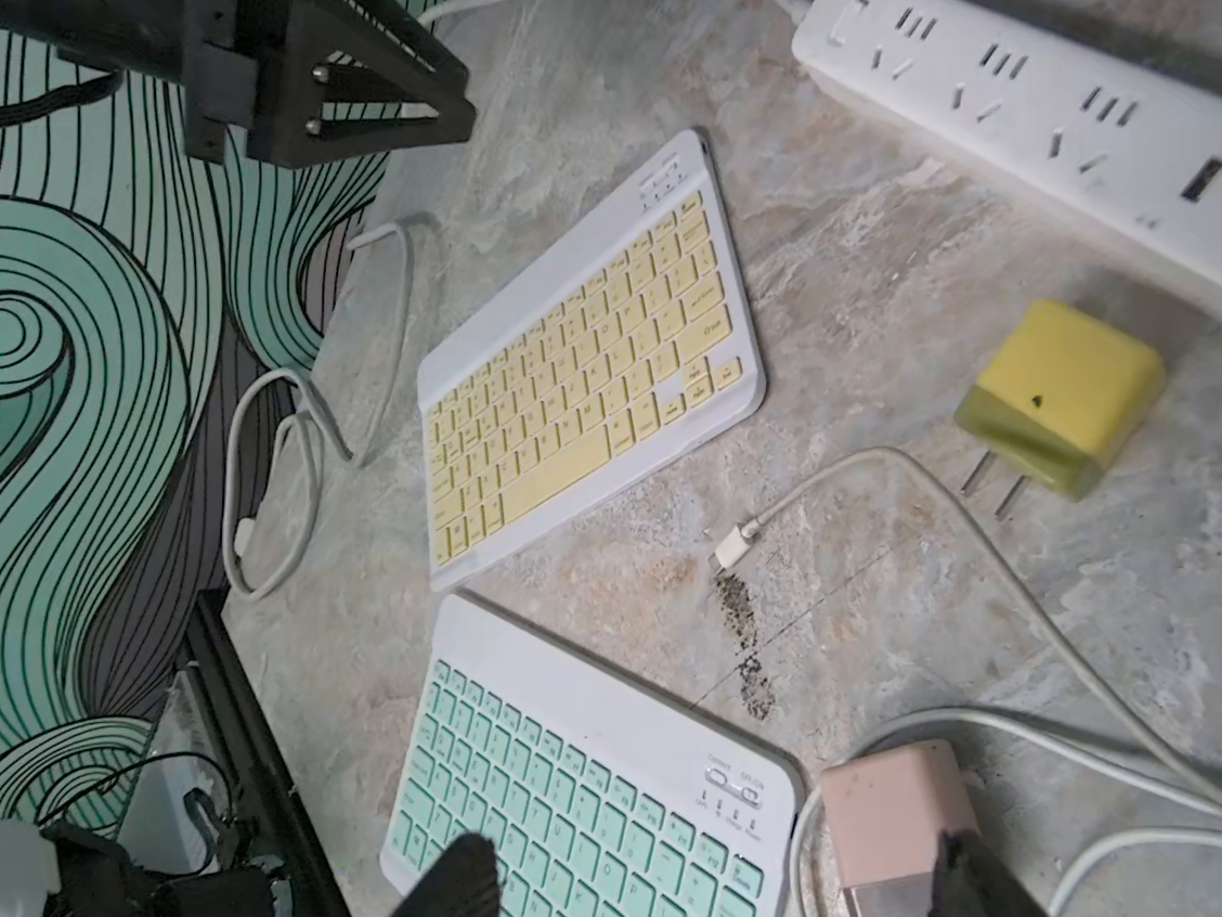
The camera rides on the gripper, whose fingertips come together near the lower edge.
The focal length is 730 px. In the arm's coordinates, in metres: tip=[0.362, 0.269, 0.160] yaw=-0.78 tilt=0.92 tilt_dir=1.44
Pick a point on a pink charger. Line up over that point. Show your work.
Pink charger: at (889, 826)
Going straight down, the gripper lands at: (1037, 746)
Gap right in the picture ≈ -0.038 m
Gap up in the picture ≈ -0.022 m
Picture right, in the arm's axes = (cos(yaw), sin(yaw)) = (cos(-0.78), sin(-0.78)) = (0.711, -0.703)
Picture up, in the arm's axes = (-sin(yaw), cos(yaw)) = (0.703, 0.711)
Move = gap right · picture right + gap up · picture up = -0.038 · (0.711, -0.703) + (-0.022) · (0.703, 0.711) = (-0.042, 0.011) m
New position = tip + move = (0.362, 0.269) + (-0.042, 0.011) = (0.320, 0.280) m
Distance to move = √((-0.042)² + 0.011²) = 0.043 m
Lined up before moving (within 0.02 m)? 0.043 ≥ 0.02, so no
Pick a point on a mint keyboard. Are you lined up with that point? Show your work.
Mint keyboard: at (596, 861)
Going straight down, the gripper lands at: (1037, 746)
Gap right in the picture ≈ -0.185 m
Gap up in the picture ≈ -0.061 m
Picture right, in the arm's axes = (cos(yaw), sin(yaw)) = (cos(-0.78), sin(-0.78)) = (0.711, -0.703)
Picture up, in the arm's axes = (-sin(yaw), cos(yaw)) = (0.703, 0.711)
Move = gap right · picture right + gap up · picture up = -0.185 · (0.711, -0.703) + (-0.061) · (0.703, 0.711) = (-0.174, 0.087) m
New position = tip + move = (0.362, 0.269) + (-0.174, 0.087) = (0.188, 0.356) m
Distance to move = √((-0.174)² + 0.087²) = 0.195 m
Lined up (within 0.02 m)? 0.195 ≥ 0.02, so no
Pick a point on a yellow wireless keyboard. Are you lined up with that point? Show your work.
Yellow wireless keyboard: at (584, 356)
Going straight down, the gripper lands at: (1037, 746)
Gap right in the picture ≈ -0.208 m
Gap up in the picture ≈ 0.161 m
Picture right, in the arm's axes = (cos(yaw), sin(yaw)) = (cos(-0.78), sin(-0.78)) = (0.711, -0.703)
Picture up, in the arm's axes = (-sin(yaw), cos(yaw)) = (0.703, 0.711)
Move = gap right · picture right + gap up · picture up = -0.208 · (0.711, -0.703) + 0.161 · (0.703, 0.711) = (-0.035, 0.261) m
New position = tip + move = (0.362, 0.269) + (-0.035, 0.261) = (0.327, 0.530) m
Distance to move = √((-0.035)² + 0.261²) = 0.263 m
Lined up (within 0.02 m)? 0.263 ≥ 0.02, so no
